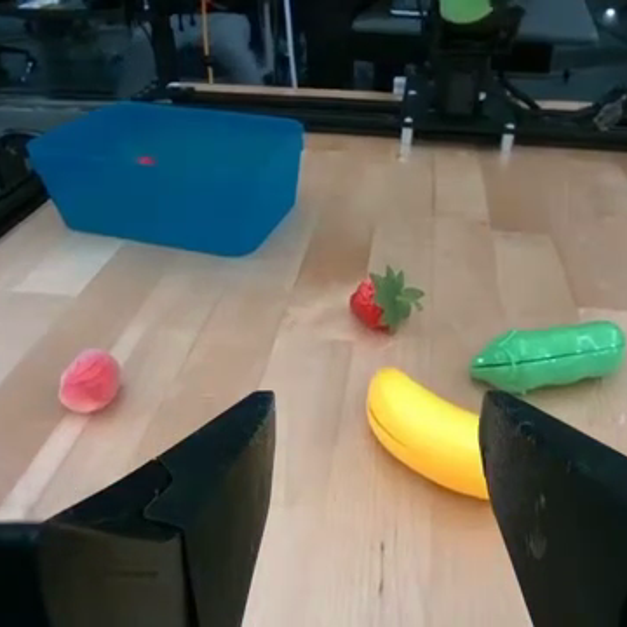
<question>Give the lateral move that would center the gripper on the banana.</question>
<answer>Right 3.1 centimetres.</answer>
<question>L/R offset to the blue tupperware from the tips?</question>
<answer>Left 12.5 centimetres.</answer>
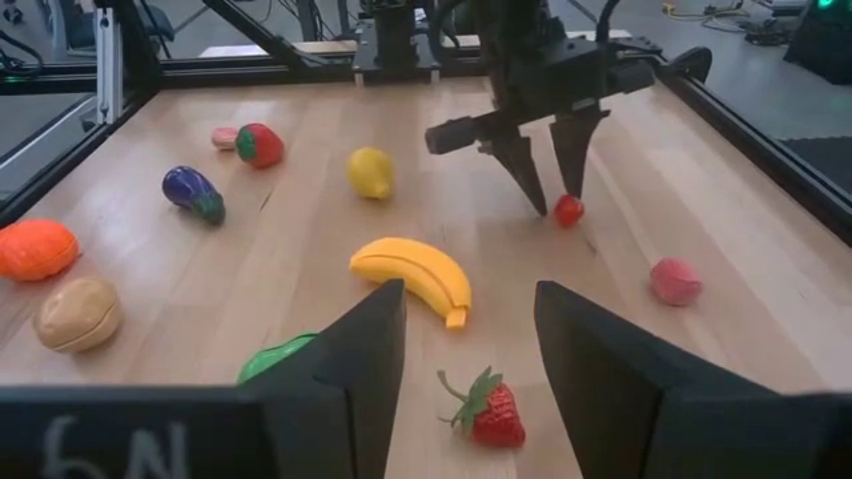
<question>Give the lateral move that would center the gripper on the red strawberry seen at x=489, y=418.</question>
<answer>Right 2.3 centimetres.</answer>
<question>L/R offset to the banana from the tips?</question>
<answer>Left 2.5 centimetres.</answer>
